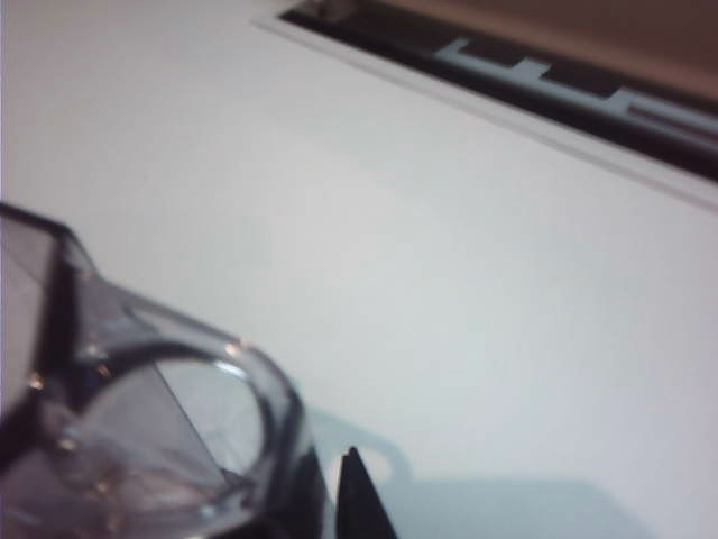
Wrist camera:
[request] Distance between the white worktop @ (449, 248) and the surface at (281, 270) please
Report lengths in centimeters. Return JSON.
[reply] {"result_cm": 6.9}
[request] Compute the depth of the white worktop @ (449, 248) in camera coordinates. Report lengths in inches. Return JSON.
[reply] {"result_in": 8.1}
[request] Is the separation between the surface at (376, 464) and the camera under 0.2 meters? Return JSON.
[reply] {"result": true}
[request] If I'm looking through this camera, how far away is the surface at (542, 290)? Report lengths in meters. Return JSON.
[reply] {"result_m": 0.185}
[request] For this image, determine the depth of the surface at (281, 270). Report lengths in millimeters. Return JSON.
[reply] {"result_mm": 210}
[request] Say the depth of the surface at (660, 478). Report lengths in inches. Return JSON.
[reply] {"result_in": 5.4}
